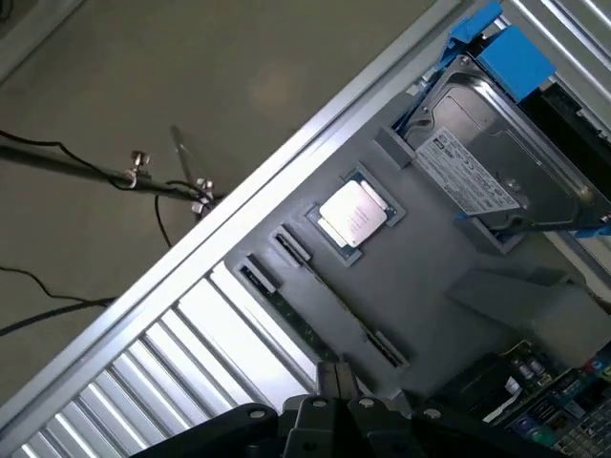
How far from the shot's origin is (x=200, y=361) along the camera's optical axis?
32.2cm

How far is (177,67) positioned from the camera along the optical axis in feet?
3.973

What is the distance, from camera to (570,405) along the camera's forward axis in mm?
261

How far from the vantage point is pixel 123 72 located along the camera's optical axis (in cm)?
122.3

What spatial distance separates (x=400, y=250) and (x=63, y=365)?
1.005ft

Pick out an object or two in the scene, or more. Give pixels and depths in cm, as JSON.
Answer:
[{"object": "grey tray", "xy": [449, 262], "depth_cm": 30.1}, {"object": "ram", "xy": [336, 295], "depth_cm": 30.5}]

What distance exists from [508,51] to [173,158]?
1172 mm

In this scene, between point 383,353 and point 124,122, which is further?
point 124,122

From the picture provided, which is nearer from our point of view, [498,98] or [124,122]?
[498,98]

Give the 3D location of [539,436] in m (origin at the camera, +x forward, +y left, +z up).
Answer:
(0.260, -0.164, -0.142)

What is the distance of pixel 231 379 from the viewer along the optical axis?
1.049ft

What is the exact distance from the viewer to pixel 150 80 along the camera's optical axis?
121.5 cm

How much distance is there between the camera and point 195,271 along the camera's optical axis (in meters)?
0.322

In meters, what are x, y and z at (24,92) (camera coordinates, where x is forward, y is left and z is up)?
(1.253, 0.946, 0.477)

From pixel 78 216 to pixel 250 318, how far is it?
3.619 feet

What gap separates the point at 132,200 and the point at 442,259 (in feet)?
3.593

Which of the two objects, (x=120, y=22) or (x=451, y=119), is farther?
(x=120, y=22)

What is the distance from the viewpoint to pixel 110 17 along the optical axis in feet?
4.053
